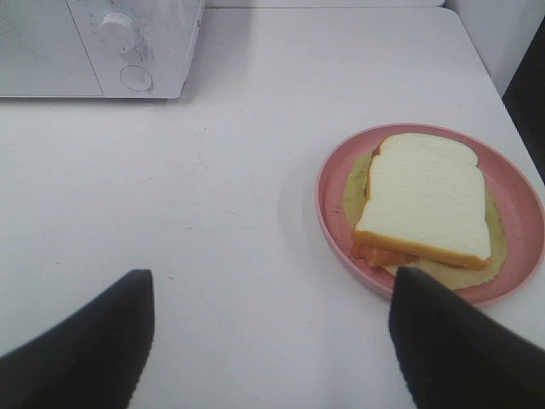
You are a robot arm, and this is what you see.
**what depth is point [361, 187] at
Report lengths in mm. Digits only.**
410

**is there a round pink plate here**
Yes.

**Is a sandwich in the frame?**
Yes.

